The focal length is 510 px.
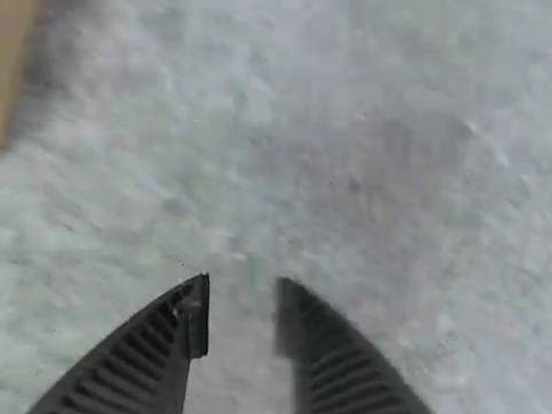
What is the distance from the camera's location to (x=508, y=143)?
0.221 meters

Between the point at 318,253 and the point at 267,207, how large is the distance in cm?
2.9

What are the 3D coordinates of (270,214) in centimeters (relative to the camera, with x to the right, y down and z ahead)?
(-0.2, 0.3, 20.4)

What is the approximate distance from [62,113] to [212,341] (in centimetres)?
10.4

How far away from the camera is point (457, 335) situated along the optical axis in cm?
22.5

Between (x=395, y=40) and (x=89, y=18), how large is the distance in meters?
0.118

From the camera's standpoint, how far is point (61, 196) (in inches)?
7.48

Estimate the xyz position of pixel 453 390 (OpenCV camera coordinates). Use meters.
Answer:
(0.077, 0.080, 0.226)

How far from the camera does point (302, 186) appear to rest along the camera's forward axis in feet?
0.676

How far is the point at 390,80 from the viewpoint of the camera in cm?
21.0

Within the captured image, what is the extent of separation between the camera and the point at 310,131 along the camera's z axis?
8.08 inches

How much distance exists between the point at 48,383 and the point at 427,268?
0.158m

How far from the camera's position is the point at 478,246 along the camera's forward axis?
223 millimetres

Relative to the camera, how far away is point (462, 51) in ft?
0.703

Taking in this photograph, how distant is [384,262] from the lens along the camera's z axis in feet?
0.707

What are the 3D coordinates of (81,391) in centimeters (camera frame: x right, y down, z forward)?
(-3.4, 3.2, 8.8)

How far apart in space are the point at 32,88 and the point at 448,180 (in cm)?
16.7

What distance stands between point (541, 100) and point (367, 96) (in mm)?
77
